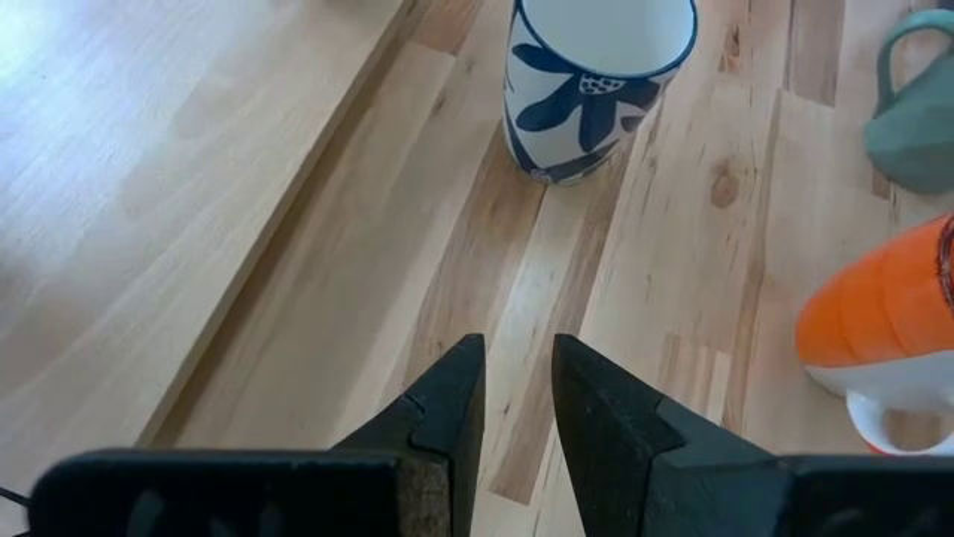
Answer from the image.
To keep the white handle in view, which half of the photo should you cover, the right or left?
Left
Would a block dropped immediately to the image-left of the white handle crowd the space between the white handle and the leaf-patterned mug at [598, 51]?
Yes
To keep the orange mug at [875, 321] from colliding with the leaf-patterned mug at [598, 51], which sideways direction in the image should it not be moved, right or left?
Left
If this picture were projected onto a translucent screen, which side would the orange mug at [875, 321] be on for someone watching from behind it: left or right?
Left
